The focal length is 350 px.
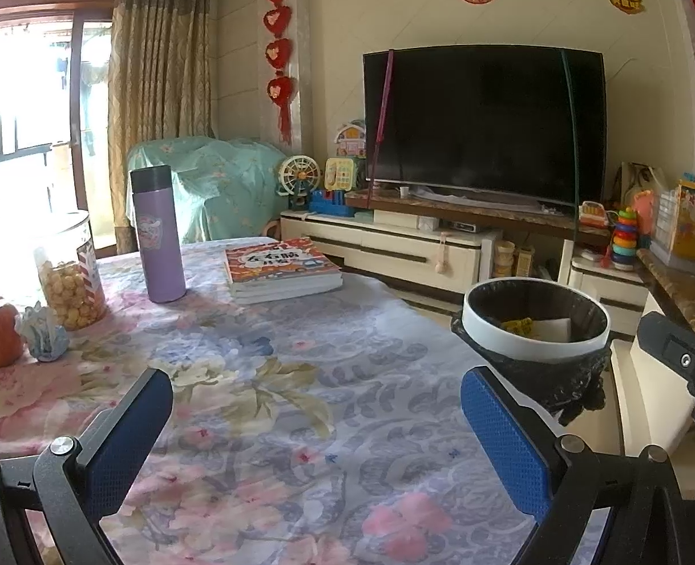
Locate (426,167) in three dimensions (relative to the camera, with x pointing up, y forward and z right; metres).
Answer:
(0.527, 1.561, 0.372)

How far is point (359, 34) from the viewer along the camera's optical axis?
164.6 cm

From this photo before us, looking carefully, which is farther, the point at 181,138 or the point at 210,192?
the point at 181,138

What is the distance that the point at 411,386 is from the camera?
0.281 m

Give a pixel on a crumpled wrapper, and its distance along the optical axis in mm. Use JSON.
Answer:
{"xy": [44, 333], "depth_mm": 285}

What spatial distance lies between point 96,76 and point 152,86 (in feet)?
2.103

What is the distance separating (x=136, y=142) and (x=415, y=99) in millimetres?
1729

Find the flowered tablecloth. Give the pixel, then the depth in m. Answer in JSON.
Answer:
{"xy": [255, 392], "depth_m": 0.268}

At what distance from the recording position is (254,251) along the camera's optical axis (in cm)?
53.0

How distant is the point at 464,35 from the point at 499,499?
185.5cm

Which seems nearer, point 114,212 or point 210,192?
point 210,192

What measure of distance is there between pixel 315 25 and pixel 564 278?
1949 millimetres

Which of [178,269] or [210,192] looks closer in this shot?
[178,269]

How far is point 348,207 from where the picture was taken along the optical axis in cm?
171.7

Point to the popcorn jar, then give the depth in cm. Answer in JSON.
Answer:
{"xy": [69, 277], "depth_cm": 34.6}

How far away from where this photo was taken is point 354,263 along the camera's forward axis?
5.581 ft

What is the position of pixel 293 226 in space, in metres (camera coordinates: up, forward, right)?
(0.297, 1.856, -0.287)

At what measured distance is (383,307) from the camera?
41.2 centimetres

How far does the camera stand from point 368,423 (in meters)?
0.243

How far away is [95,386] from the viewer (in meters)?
0.252
